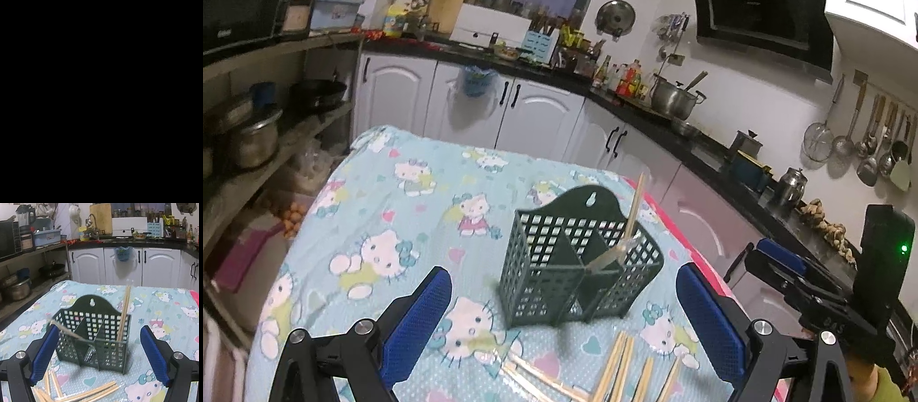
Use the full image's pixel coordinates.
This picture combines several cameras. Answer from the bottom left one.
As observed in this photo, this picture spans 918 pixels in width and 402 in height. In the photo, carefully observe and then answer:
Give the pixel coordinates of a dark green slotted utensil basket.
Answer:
[98, 336]

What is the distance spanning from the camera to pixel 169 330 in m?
0.392

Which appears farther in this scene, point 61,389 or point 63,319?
point 63,319

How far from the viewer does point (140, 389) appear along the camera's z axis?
0.242m

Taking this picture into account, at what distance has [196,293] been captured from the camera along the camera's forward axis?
22.88 inches

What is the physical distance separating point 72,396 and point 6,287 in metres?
1.031

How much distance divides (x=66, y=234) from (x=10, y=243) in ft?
3.484

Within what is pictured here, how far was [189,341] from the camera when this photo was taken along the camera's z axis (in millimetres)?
332

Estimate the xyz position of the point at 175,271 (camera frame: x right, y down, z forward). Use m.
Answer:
(0.789, -0.309, 1.243)

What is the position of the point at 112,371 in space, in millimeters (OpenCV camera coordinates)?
(31, 163, 297)

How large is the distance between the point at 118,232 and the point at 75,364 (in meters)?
1.850

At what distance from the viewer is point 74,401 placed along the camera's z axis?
0.224 meters

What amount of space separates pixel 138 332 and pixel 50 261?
155.4 cm

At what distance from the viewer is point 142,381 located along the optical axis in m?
0.259

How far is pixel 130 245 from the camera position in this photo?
128.5 centimetres

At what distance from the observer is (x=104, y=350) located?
0.265 meters

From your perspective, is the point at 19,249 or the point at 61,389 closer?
the point at 61,389

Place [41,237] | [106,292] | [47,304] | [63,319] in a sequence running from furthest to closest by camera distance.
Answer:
[41,237]
[106,292]
[47,304]
[63,319]
